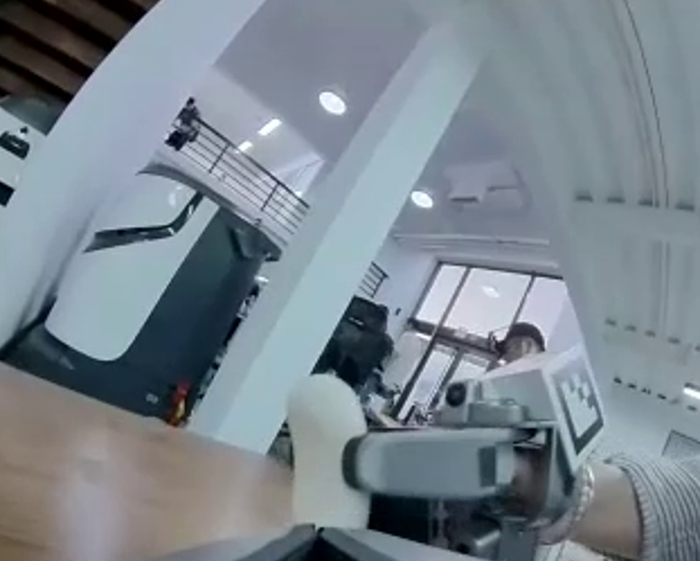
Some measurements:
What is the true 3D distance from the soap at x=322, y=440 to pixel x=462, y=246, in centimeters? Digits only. 812
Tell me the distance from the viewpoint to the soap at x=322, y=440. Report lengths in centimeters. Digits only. 14
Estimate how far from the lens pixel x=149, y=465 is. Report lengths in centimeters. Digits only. 34
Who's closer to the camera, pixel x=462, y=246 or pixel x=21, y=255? pixel x=21, y=255
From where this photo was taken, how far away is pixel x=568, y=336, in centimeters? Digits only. 545
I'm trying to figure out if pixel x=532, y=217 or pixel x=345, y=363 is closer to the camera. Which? pixel x=345, y=363
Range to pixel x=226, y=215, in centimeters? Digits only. 132
